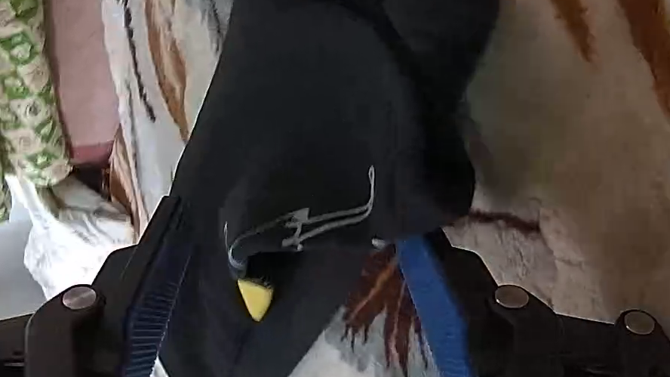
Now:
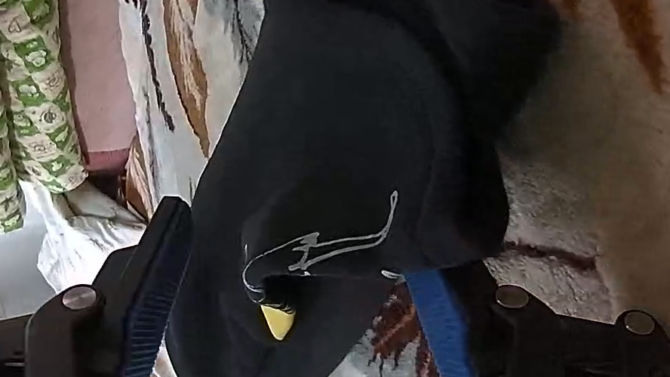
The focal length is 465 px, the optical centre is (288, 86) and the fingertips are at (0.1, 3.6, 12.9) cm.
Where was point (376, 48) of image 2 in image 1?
[337, 36]
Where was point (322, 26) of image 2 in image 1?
[287, 17]
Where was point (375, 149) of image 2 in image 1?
[342, 129]
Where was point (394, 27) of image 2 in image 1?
[353, 16]
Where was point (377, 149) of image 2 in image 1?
[344, 130]
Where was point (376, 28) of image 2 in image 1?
[337, 18]
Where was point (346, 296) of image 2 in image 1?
[323, 270]
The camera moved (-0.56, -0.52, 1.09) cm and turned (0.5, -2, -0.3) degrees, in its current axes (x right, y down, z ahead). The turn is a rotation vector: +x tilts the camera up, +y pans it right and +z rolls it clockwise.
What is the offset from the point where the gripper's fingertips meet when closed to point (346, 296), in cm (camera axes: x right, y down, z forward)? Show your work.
Match in image 1: (323, 270)
Lens distortion: too large to triangulate
Estimated depth ≈ 18.0 cm
Right of the camera ≈ 2.4 cm
Down from the camera ≈ 8.8 cm
Offset = (right, down, depth) − fingertips = (2.4, 8.8, 18.0) − (0.1, 3.6, 12.9) = (2.3, 5.2, 5.1) cm
Is that point where the fingertips would close? no
